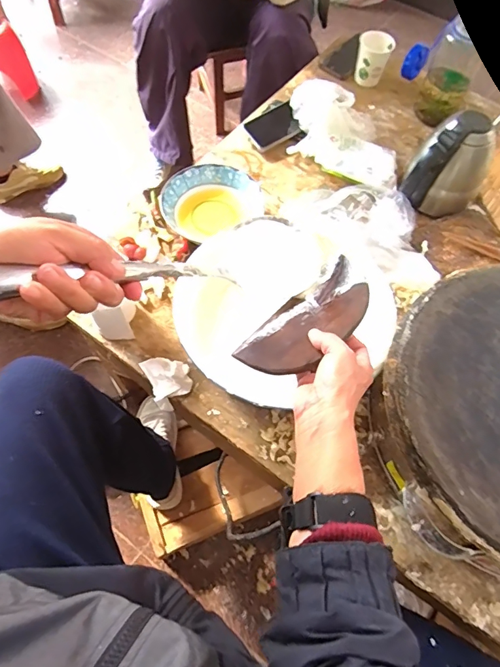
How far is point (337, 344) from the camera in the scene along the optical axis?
409mm

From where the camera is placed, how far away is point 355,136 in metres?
0.857

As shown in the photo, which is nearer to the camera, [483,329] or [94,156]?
[483,329]

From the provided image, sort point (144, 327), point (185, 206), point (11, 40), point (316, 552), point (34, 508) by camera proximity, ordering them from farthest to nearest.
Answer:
point (11, 40)
point (185, 206)
point (144, 327)
point (34, 508)
point (316, 552)

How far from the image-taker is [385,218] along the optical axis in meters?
0.754

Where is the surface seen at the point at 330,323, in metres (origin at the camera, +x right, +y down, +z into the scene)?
(0.084, -0.010, 0.456)

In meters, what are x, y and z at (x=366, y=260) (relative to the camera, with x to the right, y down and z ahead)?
(0.172, -0.108, 0.648)

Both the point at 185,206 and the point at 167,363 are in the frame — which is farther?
the point at 185,206

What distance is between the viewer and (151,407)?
956mm

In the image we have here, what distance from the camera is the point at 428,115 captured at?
905mm

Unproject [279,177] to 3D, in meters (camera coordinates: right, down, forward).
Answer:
(0.056, -0.297, 0.835)

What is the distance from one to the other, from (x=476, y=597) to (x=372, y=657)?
36.1 centimetres

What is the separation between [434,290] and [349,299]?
6.29 inches

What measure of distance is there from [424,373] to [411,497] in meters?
0.140

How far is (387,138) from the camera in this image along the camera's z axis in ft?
2.955

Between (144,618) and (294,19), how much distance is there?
1.166 metres

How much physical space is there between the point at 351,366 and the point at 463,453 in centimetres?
17.5

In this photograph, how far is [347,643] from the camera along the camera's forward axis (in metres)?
0.262

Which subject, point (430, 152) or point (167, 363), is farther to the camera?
point (430, 152)

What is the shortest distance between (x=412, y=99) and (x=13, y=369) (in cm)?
93.7

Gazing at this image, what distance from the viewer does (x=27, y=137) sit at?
48.06 inches

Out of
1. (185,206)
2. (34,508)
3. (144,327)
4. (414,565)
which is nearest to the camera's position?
(34,508)

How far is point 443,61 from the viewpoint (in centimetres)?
83.9
